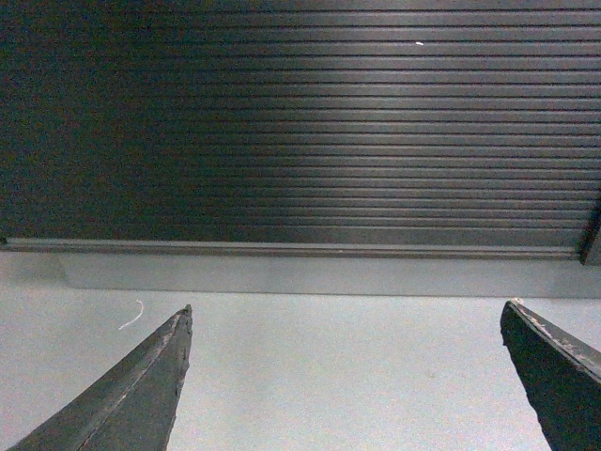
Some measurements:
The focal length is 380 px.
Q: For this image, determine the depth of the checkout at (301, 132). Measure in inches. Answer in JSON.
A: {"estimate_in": 29.0}
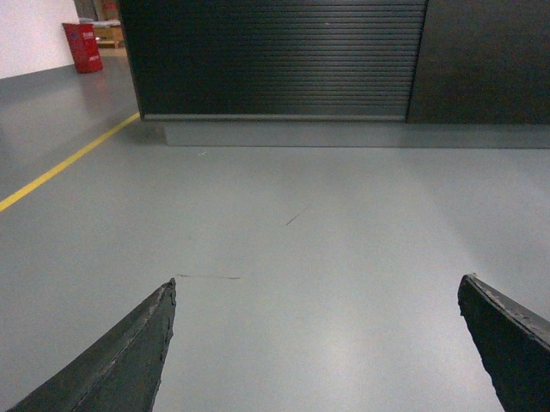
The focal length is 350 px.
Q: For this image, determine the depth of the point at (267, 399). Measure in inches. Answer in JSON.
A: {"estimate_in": 27.0}
